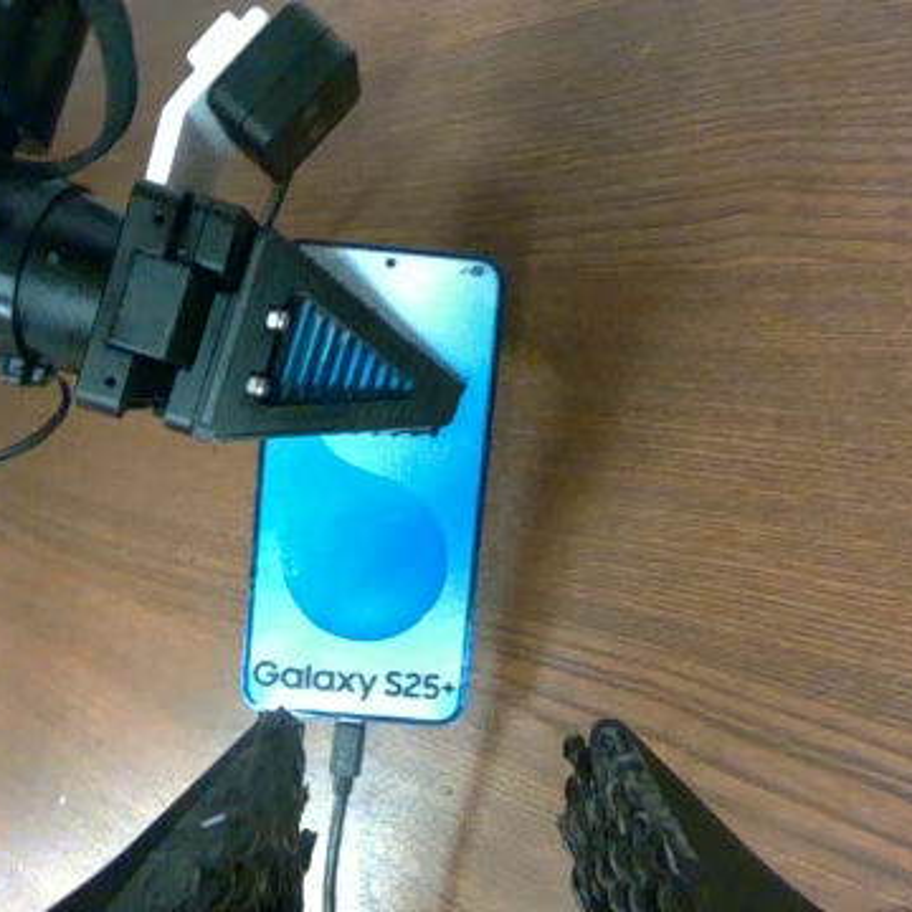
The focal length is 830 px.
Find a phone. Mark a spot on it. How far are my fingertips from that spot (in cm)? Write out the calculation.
Where the fingertips would meet: at (446, 755), depth ≈ 9.5 cm
Phone: at (358, 647), depth ≈ 27.7 cm
Forward = object depth − fingertip depth = 27.7 − 9.5 = 18.2 cm
Right of the fingertips ≈ -3.0 cm
Down from the fingertips ≈ 3.0 cm
Distance = √(forward² + right² + down²) = √(18.2² + (-3.0)² + 3.0²) = 18.7 cm
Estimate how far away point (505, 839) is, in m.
0.28
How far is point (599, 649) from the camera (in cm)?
27.2
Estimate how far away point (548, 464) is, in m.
0.30
